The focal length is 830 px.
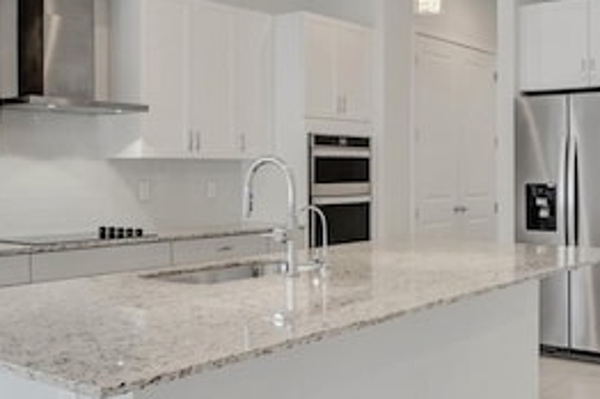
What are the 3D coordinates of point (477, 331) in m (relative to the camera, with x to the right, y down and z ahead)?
(0.68, 0.50, 3.13)

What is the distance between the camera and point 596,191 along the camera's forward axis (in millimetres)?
5108

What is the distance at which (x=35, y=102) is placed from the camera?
4183 mm

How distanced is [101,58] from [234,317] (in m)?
3.24

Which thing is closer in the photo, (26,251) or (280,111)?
(26,251)

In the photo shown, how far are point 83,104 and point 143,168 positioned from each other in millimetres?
853

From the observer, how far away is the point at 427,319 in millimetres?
2845

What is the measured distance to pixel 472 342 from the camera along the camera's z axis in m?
3.10

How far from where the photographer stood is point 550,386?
461 centimetres

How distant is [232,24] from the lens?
5.33m

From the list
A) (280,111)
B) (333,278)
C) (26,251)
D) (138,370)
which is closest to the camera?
(138,370)

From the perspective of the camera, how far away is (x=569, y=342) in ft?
17.3

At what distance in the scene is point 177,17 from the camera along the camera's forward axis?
4.96m

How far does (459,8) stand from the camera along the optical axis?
6928 mm

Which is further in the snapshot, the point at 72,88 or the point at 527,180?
the point at 527,180

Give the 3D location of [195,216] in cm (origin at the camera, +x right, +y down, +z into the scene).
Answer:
(-68, 11, 553)

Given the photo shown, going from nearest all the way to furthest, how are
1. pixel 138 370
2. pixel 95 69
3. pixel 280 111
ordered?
pixel 138 370
pixel 95 69
pixel 280 111

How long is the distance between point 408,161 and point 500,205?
1066 mm

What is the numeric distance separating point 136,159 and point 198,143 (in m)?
0.40

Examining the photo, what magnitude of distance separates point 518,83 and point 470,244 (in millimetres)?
2094

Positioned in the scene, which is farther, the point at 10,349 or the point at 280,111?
the point at 280,111

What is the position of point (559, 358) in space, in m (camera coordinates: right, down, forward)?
(1.69, 1.03, 5.32)

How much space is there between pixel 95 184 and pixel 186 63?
90cm
